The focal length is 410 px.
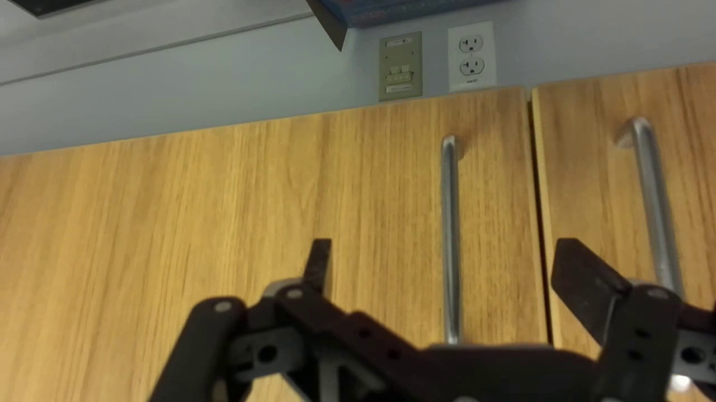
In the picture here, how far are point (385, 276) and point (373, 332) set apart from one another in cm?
12.3

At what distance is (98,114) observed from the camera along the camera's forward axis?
89.5cm

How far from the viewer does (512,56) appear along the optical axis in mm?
614

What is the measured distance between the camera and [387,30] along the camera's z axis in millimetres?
697

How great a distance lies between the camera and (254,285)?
0.239m

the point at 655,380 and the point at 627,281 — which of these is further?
the point at 627,281

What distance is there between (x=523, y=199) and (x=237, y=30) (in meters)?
0.767

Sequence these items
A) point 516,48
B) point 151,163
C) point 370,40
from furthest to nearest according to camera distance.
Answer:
point 370,40, point 516,48, point 151,163

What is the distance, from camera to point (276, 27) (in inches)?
30.74

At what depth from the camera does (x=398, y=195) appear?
0.222 metres

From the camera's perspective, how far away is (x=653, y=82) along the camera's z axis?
195mm

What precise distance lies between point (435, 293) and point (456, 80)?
500 mm

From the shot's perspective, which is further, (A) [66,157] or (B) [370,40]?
(B) [370,40]

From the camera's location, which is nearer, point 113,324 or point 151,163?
point 113,324

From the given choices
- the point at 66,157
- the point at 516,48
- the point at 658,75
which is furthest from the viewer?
the point at 516,48

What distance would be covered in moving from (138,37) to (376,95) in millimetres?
583

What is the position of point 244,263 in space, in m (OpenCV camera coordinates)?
(-0.069, 0.037, 0.246)

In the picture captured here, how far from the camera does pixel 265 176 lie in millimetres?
257

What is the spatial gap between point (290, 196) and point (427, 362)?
0.179 metres

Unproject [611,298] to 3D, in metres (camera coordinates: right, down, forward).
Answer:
(0.076, 0.029, 0.123)

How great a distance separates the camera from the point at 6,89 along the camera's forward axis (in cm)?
101.7

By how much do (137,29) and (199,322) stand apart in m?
1.004

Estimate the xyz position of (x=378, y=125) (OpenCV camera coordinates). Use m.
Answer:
(0.011, -0.044, 0.237)
